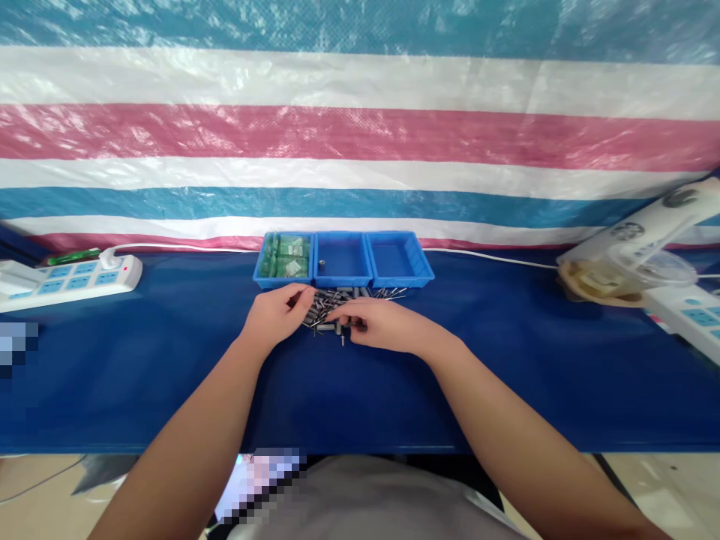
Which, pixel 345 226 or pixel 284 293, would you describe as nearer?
pixel 284 293

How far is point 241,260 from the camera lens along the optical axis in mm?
472

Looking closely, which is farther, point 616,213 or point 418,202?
point 616,213

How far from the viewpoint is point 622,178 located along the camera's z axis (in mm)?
409

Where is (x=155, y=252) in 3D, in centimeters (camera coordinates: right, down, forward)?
(-43.4, -4.9, 43.5)

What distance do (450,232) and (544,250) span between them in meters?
0.221

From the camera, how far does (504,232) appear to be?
0.498 meters

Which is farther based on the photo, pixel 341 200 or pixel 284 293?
pixel 341 200

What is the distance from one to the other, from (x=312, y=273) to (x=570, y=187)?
0.420 meters

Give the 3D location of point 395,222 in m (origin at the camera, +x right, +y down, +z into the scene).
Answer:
(0.065, -0.124, 0.481)

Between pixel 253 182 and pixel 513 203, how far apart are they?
1.375ft

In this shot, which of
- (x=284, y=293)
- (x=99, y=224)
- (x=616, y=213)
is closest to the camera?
(x=284, y=293)

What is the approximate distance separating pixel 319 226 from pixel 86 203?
395mm

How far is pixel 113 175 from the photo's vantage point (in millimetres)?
280

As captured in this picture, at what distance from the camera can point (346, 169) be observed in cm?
35.4

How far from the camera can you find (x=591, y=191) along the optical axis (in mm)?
424

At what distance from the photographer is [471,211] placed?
1.480 feet

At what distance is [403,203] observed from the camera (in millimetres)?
427

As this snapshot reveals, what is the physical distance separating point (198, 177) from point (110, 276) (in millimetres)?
282

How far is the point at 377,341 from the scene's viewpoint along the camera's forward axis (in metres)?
0.307

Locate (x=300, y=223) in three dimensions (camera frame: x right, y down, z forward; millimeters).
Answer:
(-115, -120, 439)

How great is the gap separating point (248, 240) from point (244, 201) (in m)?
0.117

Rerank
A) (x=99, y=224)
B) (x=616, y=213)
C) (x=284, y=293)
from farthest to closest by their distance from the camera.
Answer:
1. (x=616, y=213)
2. (x=99, y=224)
3. (x=284, y=293)
